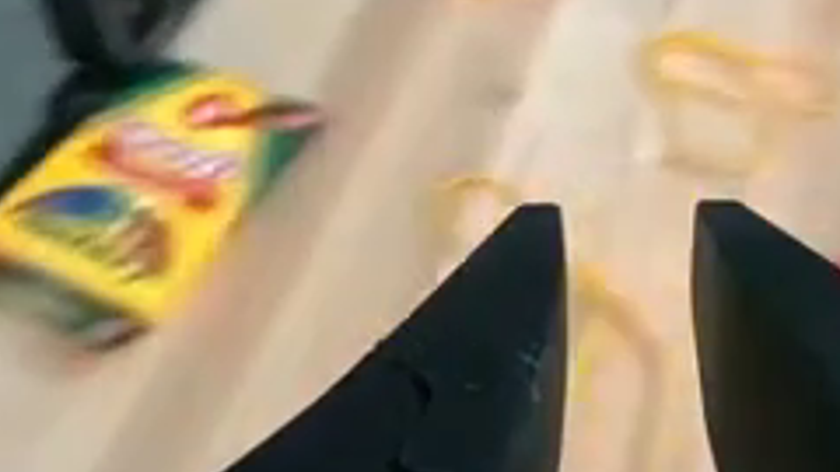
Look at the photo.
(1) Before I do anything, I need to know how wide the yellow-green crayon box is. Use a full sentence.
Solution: The real width of the yellow-green crayon box is roughly 106 millimeters.
